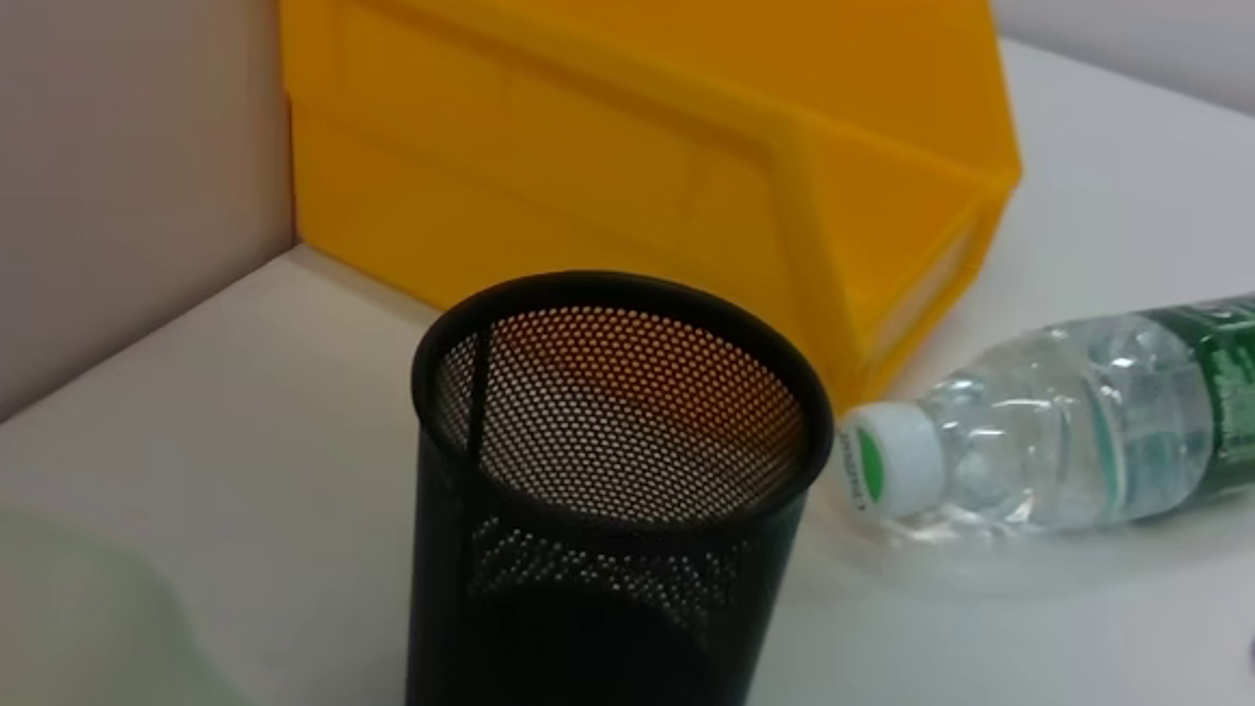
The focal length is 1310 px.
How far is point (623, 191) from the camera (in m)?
0.37
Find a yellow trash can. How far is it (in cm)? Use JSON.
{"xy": [672, 113], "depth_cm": 34.4}
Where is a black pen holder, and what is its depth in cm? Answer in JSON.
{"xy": [618, 568], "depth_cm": 23.5}
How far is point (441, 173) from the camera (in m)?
0.41
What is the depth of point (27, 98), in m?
0.36
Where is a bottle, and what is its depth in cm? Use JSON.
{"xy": [1050, 426], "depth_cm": 36.6}
